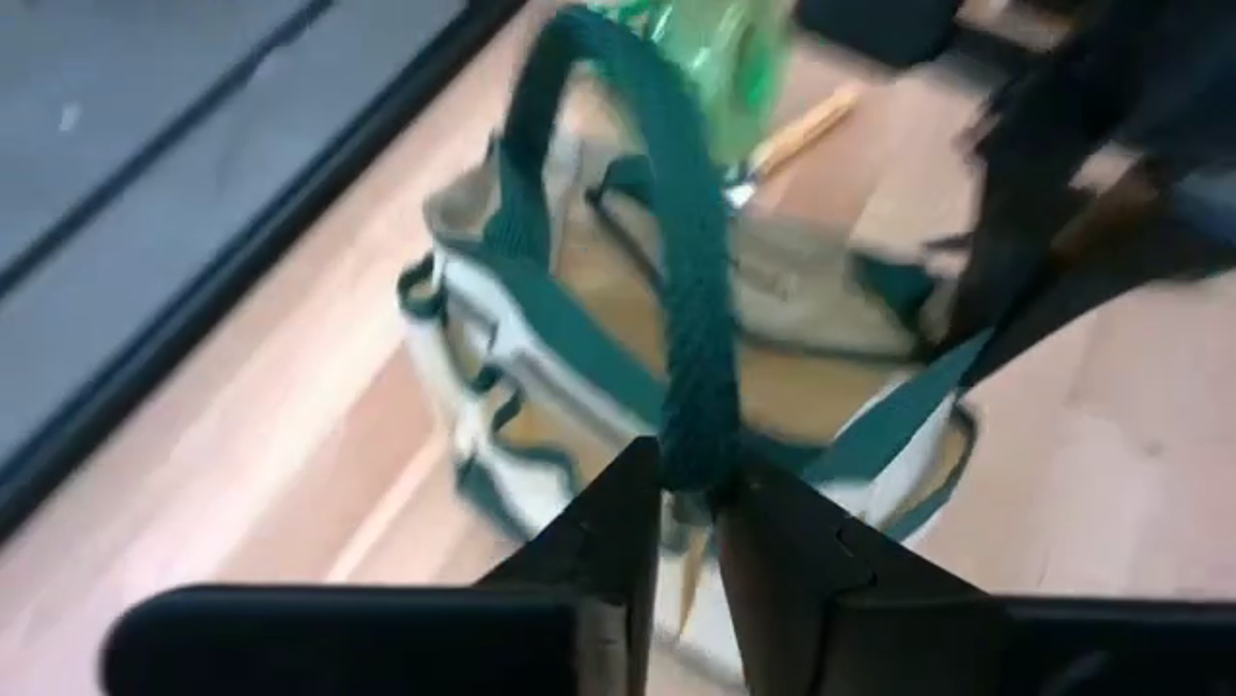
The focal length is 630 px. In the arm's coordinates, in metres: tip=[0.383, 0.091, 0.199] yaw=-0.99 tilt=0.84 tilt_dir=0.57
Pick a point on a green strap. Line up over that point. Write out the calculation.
Green strap: at (705, 443)
Where the gripper would land: (681, 463)
Error right in the image ~ 0.002 m
Error up in the image ~ -0.002 m
Image right, in the arm's axes = (cos(yaw), sin(yaw)) = (cos(-0.99), sin(-0.99)) = (0.549, -0.836)
Image up, in the arm's axes = (-sin(yaw), cos(yaw)) = (0.836, 0.549)
Move = error right * image right + error up * image up = 0.002 * (0.549, -0.836) + (-0.002) * (0.836, 0.549) = (-0.001, -0.003) m
Target = tip + move = (0.383, 0.091) + (-0.001, -0.003) = (0.382, 0.088) m
Length of the move = sqrt((-0.001)**2 + (-0.003)**2) = 0.003 m
Lined up already (within 0.02 m)? 0.003 < 0.02, so yes
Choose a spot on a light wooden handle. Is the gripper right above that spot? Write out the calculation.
Light wooden handle: at (796, 136)
Where the gripper would land: (681, 463)
Error right in the image ~ 0.101 m
Error up in the image ~ 0.277 m
Image right, in the arm's axes = (cos(yaw), sin(yaw)) = (cos(-0.99), sin(-0.99)) = (0.549, -0.836)
Image up, in the arm's axes = (-sin(yaw), cos(yaw)) = (0.836, 0.549)
Move = error right * image right + error up * image up = 0.101 * (0.549, -0.836) + 0.277 * (0.836, 0.549) = (0.287, 0.068) m
Target = tip + move = (0.383, 0.091) + (0.287, 0.068) = (0.670, 0.159) m
Length of the move = sqrt(0.287**2 + 0.068**2) = 0.295 m
Lined up (within 0.02 m)? 0.295 >= 0.02, so no
